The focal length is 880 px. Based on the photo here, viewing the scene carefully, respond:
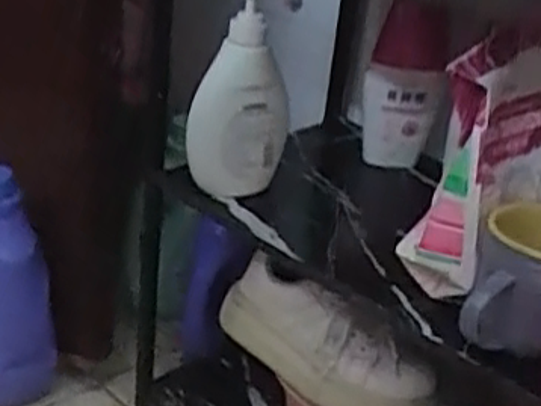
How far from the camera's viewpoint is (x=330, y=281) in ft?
2.488

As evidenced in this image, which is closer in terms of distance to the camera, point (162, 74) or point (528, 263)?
point (528, 263)

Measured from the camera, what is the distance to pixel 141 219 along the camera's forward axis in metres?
0.990

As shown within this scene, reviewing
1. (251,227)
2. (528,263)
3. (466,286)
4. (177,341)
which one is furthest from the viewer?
(177,341)

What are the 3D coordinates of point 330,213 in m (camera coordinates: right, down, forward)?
(0.058, 0.010, 0.864)

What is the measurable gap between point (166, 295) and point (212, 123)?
0.409m

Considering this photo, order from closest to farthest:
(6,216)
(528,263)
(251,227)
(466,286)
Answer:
(528,263) → (466,286) → (251,227) → (6,216)

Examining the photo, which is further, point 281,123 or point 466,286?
point 281,123

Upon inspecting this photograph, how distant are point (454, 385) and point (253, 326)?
0.207 m

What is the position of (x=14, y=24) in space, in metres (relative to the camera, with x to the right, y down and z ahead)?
(-0.319, -0.222, 1.088)

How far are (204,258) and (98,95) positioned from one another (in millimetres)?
228

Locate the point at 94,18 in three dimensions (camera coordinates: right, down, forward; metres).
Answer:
(-0.195, -0.204, 0.969)

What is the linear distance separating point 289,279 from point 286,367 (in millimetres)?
88

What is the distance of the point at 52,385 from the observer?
3.537 ft

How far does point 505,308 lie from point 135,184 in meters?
0.467

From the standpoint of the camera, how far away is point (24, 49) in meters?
1.081

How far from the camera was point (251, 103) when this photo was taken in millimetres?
803

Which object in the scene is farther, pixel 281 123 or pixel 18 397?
pixel 18 397

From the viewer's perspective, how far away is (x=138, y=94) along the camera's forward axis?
3.052ft

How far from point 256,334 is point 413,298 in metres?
0.195

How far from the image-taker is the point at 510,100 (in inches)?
29.41

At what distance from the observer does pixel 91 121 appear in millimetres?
1012

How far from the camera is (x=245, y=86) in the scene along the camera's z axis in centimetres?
79.6
